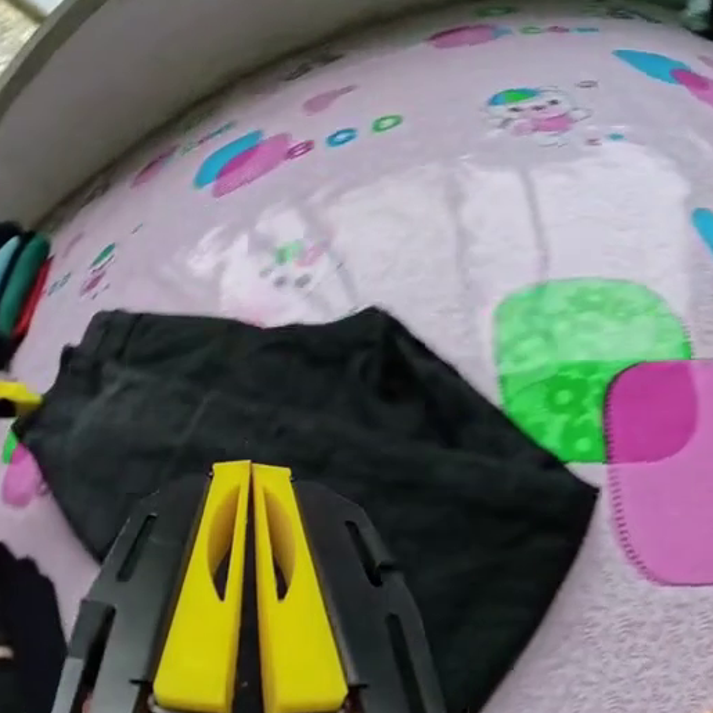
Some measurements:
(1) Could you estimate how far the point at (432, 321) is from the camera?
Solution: 37.1 cm
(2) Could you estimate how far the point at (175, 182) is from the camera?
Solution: 83.6 cm
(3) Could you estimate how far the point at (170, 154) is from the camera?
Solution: 98.1 cm
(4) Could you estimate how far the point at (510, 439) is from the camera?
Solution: 27.9 cm
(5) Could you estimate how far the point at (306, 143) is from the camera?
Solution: 66.8 cm
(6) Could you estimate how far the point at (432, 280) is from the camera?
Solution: 39.9 cm
